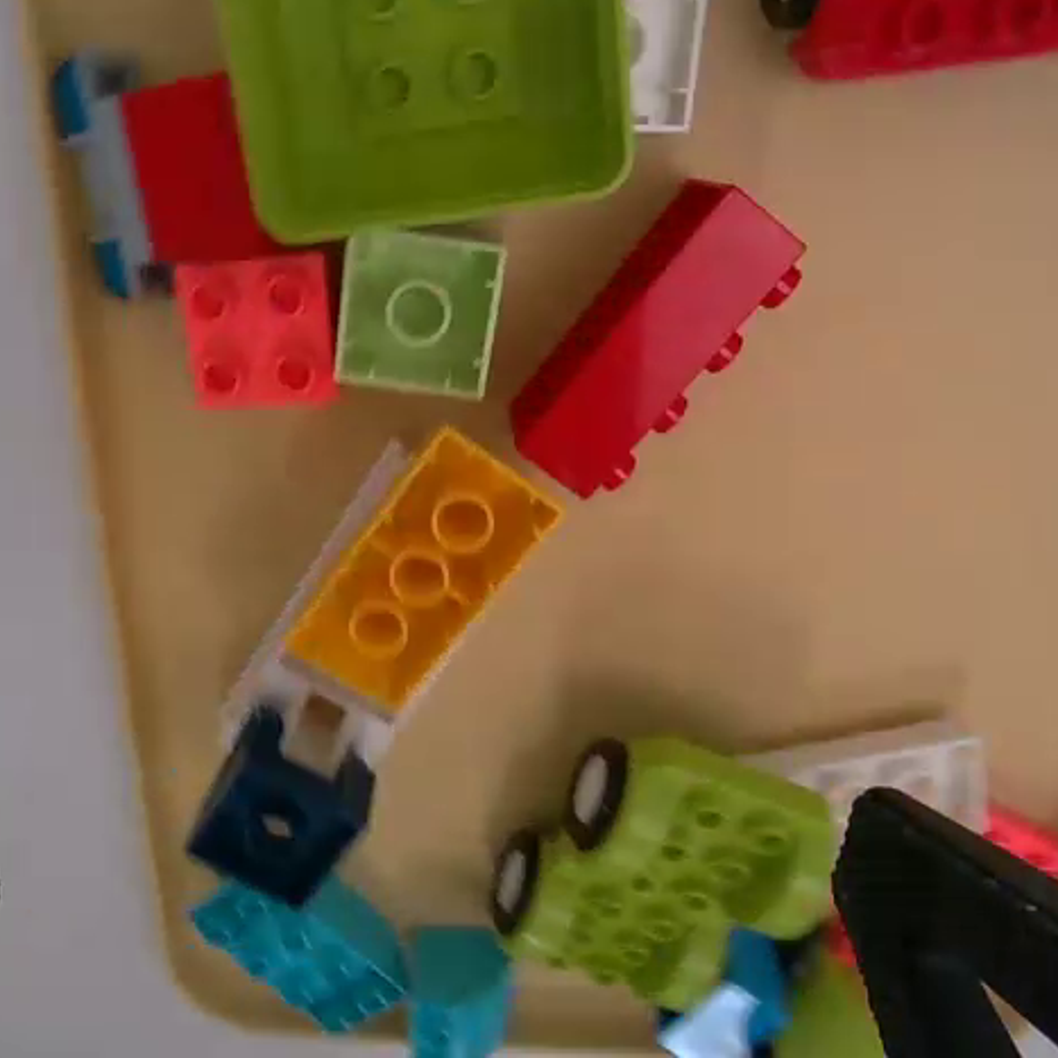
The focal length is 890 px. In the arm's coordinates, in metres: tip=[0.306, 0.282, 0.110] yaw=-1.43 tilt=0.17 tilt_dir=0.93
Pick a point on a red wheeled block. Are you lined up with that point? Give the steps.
Red wheeled block: pixel (936, 19)
Going straight down, the gripper lands at: (474, 518)
Gap right in the picture: about 0.083 m
Gap up in the picture: about 0.096 m
Picture right, in the arm's axes = (cos(yaw), sin(yaw)) = (cos(-1.43), sin(-1.43)) = (0.140, -0.990)
Picture up, in the arm's axes = (-sin(yaw), cos(yaw)) = (0.990, 0.140)
Move = gap right * picture right + gap up * picture up = 0.083 * (0.140, -0.990) + 0.096 * (0.990, 0.140) = (0.107, -0.069) m
New position = tip + move = (0.306, 0.282) + (0.107, -0.069) = (0.413, 0.213) m
Distance to move = sqrt(0.107^2 + (-0.069)^2) = 0.127 m
Lined up (within 0.02 m)? 0.127 >= 0.02, so no
